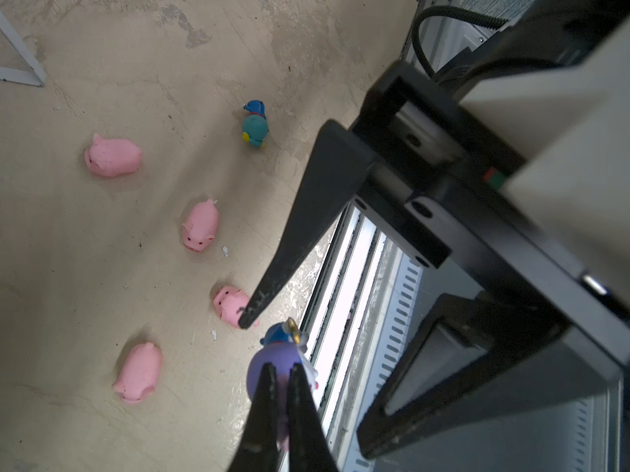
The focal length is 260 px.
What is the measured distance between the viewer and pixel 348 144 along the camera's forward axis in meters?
0.08

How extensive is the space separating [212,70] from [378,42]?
268 mm

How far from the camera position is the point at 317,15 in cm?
37.6

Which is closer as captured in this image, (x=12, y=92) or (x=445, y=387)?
(x=445, y=387)

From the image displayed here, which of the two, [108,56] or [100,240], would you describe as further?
[108,56]

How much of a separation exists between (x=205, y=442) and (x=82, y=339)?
14.4 centimetres

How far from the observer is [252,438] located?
6.3 cm

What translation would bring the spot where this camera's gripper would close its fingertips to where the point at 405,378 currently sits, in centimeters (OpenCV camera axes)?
(4.9, 1.0, 2.6)

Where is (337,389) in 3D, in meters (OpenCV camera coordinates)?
(0.023, 0.166, 0.315)

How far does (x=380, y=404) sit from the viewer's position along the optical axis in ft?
0.38

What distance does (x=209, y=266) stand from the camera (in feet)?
0.89

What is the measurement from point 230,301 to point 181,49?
27.6 centimetres

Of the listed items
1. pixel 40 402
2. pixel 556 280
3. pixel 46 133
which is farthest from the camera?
pixel 46 133

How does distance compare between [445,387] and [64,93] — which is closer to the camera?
[445,387]

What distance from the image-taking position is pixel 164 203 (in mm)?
260

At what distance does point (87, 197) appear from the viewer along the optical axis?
233 mm

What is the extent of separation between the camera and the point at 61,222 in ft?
0.73

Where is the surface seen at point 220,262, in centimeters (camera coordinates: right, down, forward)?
(-10.2, 2.6, 27.6)

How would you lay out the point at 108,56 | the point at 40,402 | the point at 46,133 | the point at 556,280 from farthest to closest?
the point at 108,56 → the point at 46,133 → the point at 40,402 → the point at 556,280

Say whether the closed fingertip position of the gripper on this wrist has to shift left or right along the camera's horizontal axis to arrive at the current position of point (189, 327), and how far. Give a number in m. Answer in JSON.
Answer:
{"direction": "left", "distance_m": 0.116}

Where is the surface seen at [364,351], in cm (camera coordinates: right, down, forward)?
(5.8, 13.1, 33.5)

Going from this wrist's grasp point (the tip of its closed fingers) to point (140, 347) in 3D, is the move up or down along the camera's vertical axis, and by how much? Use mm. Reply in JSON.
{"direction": "down", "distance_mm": 43}

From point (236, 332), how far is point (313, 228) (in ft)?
0.73

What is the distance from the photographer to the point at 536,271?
0.08 metres

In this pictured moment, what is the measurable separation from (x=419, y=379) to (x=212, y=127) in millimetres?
294

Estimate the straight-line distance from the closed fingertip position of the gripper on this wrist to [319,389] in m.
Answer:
0.24

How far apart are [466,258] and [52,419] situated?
0.32 m
